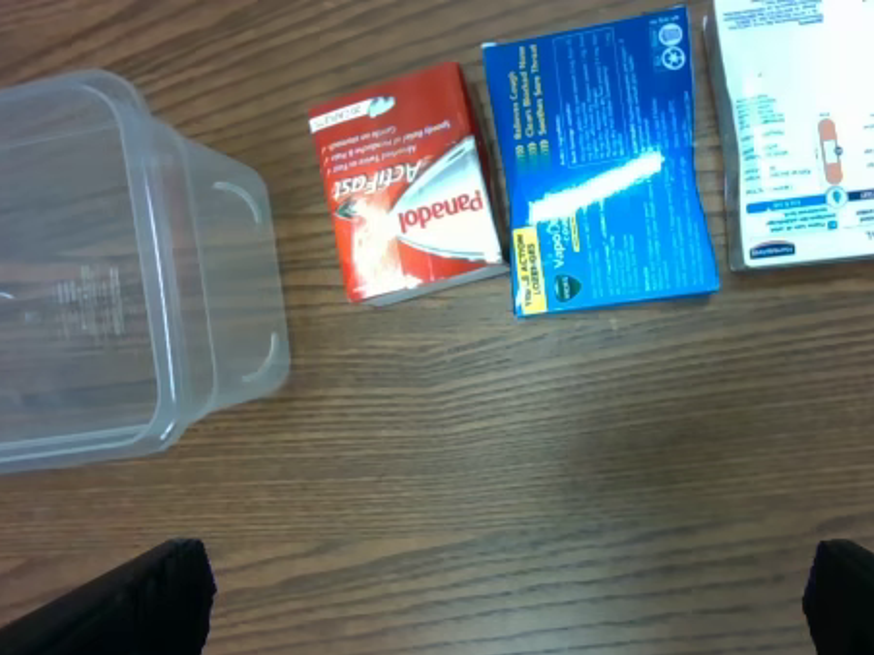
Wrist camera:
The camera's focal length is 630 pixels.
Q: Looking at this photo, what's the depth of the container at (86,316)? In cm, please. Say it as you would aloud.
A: thirty-three centimetres
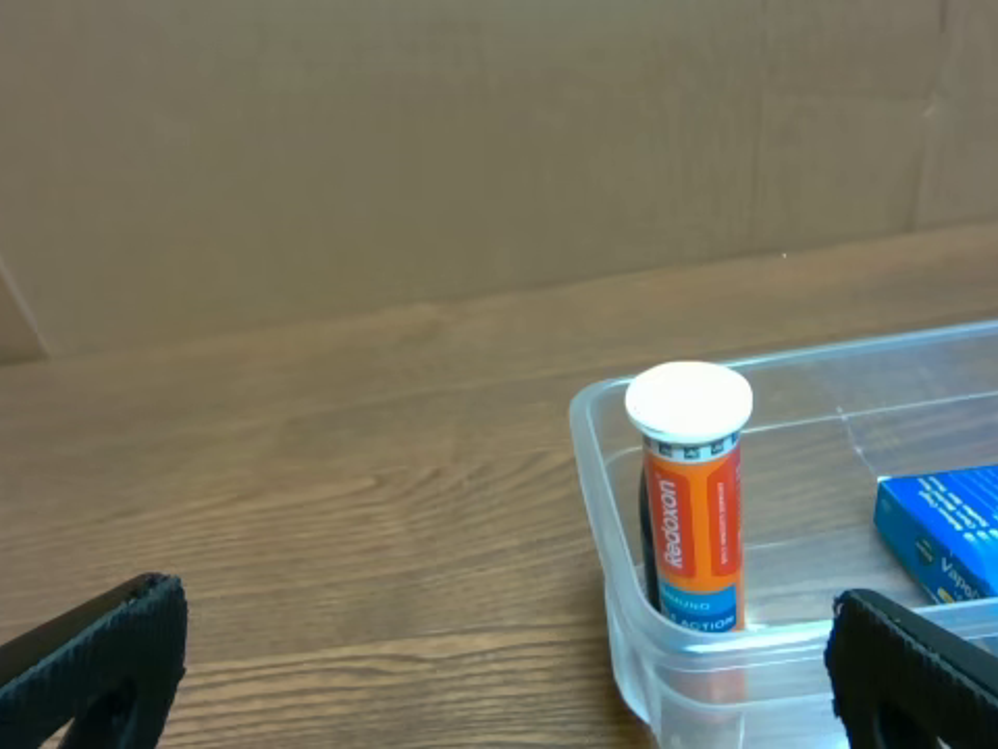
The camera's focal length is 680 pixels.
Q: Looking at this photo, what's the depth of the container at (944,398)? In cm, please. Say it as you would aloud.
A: twenty-eight centimetres
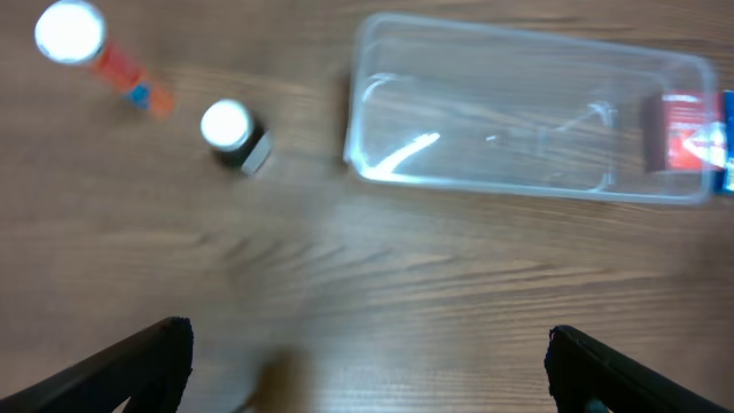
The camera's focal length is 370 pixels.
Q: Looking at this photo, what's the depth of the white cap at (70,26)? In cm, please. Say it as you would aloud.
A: twenty-two centimetres
